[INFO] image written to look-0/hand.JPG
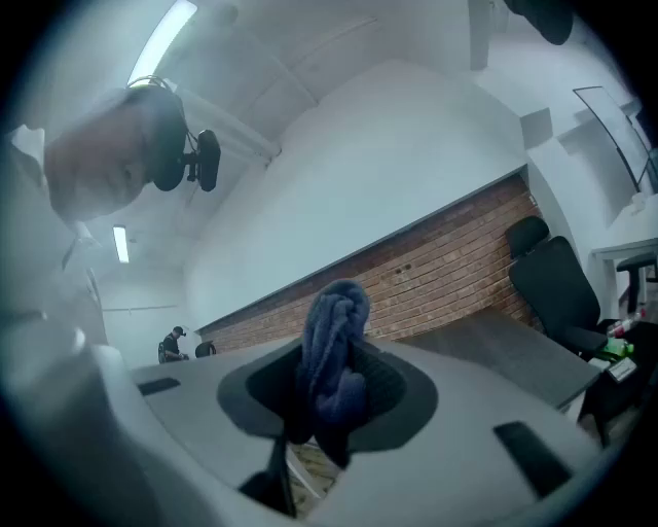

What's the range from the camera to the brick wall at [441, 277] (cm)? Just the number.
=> 84.1
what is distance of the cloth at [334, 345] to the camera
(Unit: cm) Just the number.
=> 8.7
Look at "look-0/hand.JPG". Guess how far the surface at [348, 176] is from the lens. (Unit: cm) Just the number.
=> 105.2
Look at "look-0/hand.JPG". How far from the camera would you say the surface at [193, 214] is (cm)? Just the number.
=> 209.6
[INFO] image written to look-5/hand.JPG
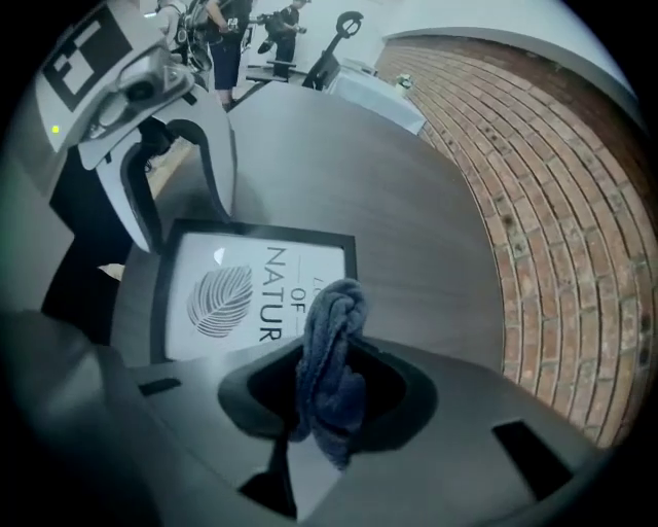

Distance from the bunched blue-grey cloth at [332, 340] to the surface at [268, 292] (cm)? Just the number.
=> 8.0
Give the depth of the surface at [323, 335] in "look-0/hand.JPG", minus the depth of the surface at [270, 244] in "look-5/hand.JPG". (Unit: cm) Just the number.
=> -6.7
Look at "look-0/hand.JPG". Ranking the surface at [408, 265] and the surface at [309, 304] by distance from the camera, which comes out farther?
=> surface at [309, 304]
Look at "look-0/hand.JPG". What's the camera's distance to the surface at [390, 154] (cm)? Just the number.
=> 89.7
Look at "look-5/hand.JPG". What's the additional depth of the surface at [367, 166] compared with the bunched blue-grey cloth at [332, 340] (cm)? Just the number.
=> 17.2
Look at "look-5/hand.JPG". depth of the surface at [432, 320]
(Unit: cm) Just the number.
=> 20.0
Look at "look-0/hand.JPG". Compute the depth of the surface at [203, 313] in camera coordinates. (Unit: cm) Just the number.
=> 239.9
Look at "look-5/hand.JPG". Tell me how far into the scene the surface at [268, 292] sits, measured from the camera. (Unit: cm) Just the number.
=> 14.1
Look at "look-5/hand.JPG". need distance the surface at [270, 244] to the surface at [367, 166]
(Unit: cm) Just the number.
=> 23.4
